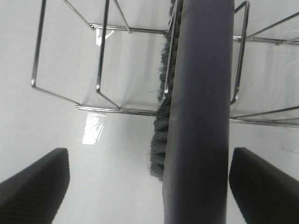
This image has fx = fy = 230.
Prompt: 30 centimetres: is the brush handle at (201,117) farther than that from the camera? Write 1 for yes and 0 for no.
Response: 0

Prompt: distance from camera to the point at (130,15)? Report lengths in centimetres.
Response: 23.7 centimetres

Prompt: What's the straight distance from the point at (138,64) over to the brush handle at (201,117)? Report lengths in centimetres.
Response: 13.5 centimetres

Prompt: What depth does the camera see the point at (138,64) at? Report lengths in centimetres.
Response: 23.6 centimetres

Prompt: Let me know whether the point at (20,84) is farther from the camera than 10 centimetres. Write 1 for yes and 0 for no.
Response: 1

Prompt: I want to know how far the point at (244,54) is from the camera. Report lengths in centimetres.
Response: 23.6 centimetres

